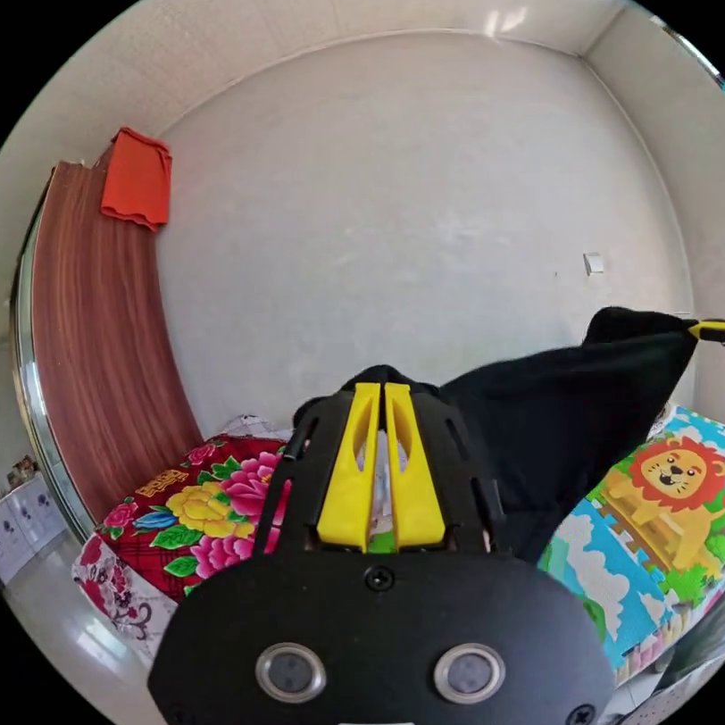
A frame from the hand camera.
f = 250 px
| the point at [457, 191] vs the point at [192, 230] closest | the point at [457, 191] |
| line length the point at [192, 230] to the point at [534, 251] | 154.5 cm |
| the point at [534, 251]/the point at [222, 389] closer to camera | the point at [534, 251] |
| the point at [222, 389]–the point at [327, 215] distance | 89.9 cm |
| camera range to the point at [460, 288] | 89.9 cm |
